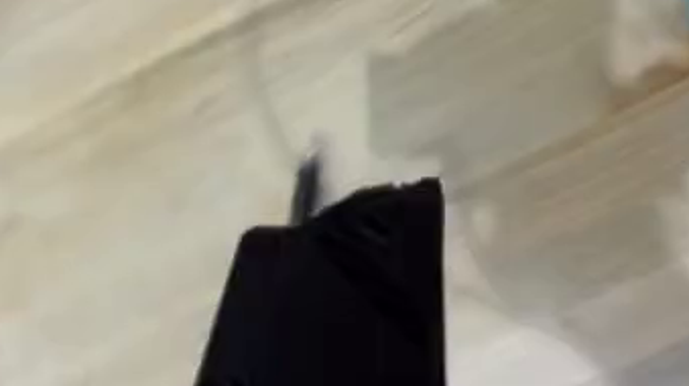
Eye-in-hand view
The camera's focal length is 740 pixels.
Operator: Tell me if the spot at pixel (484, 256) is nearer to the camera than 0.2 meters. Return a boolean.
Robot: False
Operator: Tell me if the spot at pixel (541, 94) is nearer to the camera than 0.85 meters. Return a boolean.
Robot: True
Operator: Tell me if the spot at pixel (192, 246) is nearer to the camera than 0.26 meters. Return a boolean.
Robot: False
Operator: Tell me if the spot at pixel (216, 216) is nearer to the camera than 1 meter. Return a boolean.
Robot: True
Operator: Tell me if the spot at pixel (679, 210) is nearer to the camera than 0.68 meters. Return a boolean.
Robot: True
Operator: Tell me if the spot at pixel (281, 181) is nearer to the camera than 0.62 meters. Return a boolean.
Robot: True
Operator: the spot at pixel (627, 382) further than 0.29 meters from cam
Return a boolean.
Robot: True
